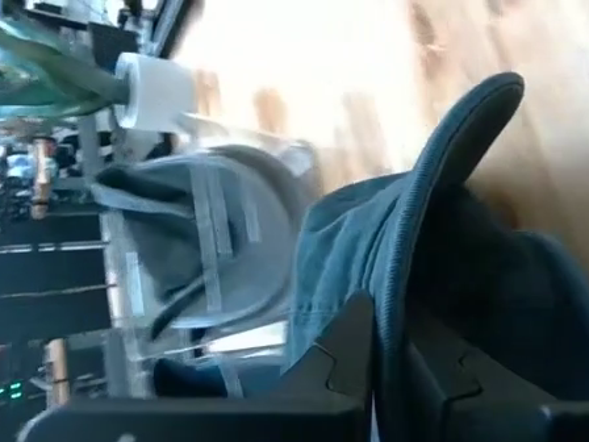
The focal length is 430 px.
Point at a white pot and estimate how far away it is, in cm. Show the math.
Position in the image: (161, 80)
Opposite edges: (155, 58), (155, 130)
Span in the image = 130 − 58 = 72 px
Actual span ≈ 9.3 cm
Distance from the camera = focal length × actual span / span in the image = 430 × 9.3 / 72 = 55.5 cm
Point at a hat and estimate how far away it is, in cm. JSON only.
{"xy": [405, 242], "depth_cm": 8.8}
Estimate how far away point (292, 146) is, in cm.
38.2
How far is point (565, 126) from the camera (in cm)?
20.8
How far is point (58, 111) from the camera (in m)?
0.52
